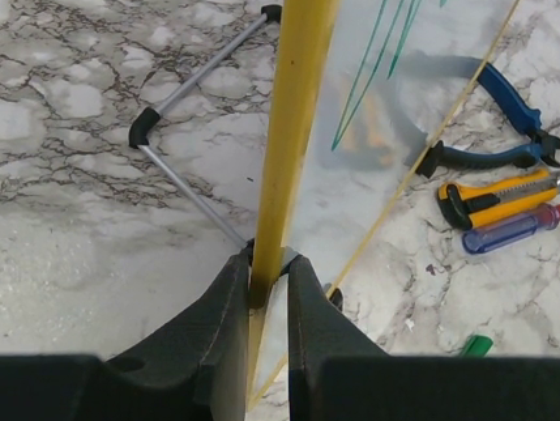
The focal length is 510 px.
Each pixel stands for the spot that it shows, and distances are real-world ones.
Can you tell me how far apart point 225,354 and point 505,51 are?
47.7cm

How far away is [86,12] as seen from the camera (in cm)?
31.4

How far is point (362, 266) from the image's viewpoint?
0.358 m

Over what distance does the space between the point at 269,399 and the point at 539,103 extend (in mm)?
372

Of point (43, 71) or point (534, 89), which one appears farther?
point (534, 89)

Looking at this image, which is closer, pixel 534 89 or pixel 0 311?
pixel 0 311

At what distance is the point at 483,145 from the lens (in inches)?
17.03

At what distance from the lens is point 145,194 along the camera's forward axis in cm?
30.6

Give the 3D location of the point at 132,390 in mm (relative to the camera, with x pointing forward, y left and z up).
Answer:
(43, 12, -15)

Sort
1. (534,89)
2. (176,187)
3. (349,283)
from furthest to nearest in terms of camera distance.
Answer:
(534,89)
(349,283)
(176,187)

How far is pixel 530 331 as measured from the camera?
412 millimetres

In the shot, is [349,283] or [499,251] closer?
[349,283]

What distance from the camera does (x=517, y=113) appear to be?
0.443 meters

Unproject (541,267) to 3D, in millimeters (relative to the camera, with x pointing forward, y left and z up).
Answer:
(432, -224, -49)

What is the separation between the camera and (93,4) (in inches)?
12.47

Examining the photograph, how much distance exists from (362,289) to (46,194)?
0.208m

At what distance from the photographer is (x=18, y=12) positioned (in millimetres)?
297

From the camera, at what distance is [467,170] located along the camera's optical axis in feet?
1.371

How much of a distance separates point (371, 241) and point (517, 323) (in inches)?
5.94

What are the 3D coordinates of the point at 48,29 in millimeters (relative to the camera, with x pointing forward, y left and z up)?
(302, 136, 107)

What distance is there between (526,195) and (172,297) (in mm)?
300

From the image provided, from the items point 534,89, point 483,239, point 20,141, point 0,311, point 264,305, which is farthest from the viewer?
point 534,89

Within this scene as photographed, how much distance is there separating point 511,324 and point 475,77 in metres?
0.208
